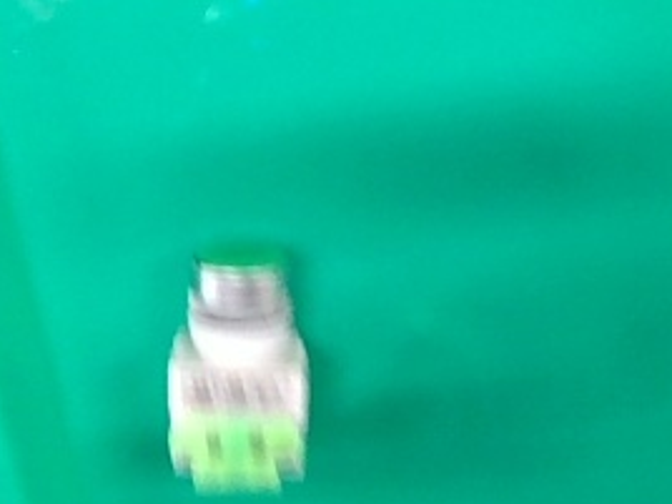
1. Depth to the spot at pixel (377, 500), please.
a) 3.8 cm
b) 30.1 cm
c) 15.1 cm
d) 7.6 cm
b
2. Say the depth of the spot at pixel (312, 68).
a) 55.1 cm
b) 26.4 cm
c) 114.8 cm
b
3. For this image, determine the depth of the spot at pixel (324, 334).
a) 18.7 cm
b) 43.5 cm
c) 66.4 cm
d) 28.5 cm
d
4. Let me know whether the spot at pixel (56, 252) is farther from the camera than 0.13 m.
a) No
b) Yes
b
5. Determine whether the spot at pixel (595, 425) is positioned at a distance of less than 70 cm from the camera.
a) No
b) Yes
b
